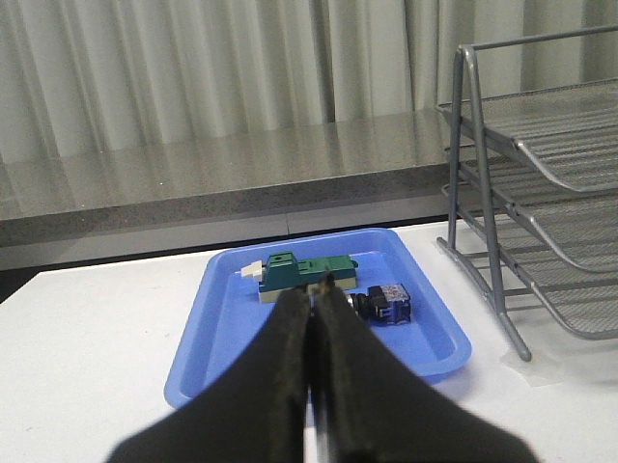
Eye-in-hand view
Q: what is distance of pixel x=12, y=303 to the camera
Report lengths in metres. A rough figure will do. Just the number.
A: 0.66
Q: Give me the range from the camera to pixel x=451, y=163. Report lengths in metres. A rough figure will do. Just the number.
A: 0.55
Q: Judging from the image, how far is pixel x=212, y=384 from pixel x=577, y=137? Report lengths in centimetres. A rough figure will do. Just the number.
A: 53
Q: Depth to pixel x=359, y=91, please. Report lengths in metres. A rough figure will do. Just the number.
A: 1.20
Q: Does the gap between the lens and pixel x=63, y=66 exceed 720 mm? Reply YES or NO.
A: YES.
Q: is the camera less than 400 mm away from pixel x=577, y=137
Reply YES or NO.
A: NO.
